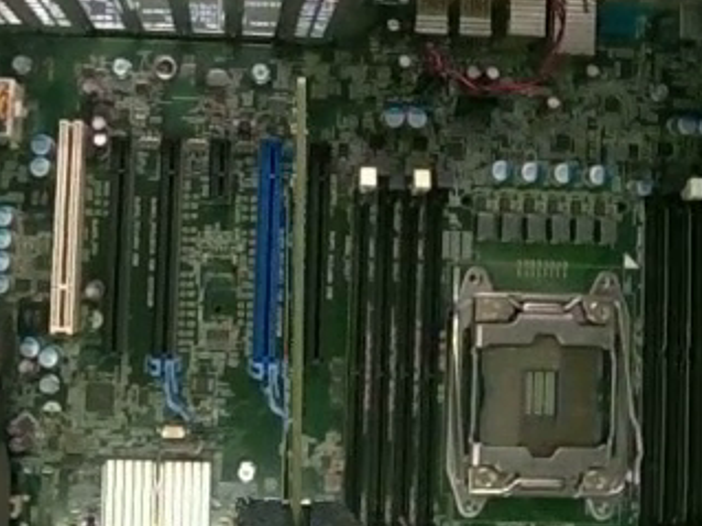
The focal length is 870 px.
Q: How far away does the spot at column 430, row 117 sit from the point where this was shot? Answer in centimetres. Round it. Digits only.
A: 37
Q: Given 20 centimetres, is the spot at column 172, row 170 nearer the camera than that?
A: no
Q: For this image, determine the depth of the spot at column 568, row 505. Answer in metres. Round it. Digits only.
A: 0.38
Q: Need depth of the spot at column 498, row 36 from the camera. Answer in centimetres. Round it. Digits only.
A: 36
